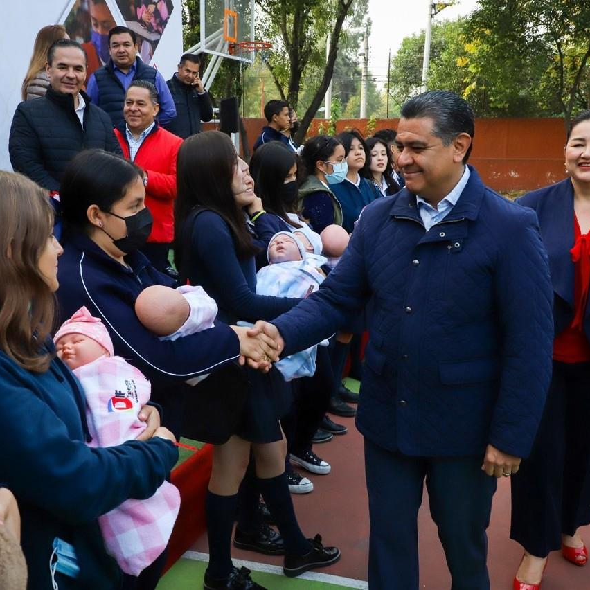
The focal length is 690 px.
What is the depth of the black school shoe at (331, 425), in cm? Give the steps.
Edge pixels: (321, 420), (347, 432)
Real size across the view: about 20.1 cm
Apparent size = sqrt((347 - 321)^2 + (432 - 420)^2) = 29 px
Distance from the camera = focal length * real size / apparent size = 690 * 20.1 / 29 = 478.2 cm
